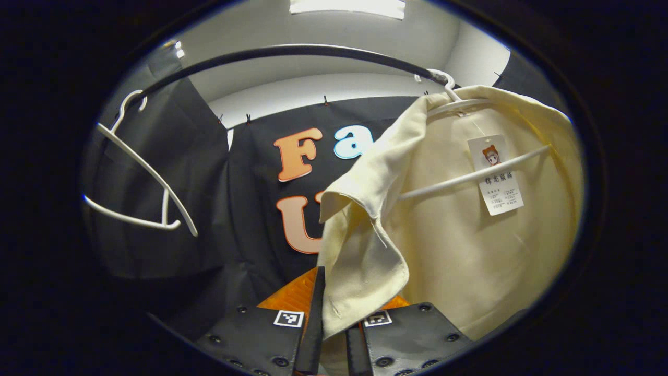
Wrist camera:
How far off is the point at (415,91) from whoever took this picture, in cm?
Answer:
about 147.0 cm
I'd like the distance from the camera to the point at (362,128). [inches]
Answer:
about 34.5 in
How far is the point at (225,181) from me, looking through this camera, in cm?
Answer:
about 86.5 cm
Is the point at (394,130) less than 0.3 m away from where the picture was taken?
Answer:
yes
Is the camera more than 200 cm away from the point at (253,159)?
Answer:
no
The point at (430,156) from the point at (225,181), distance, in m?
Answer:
about 1.044 m
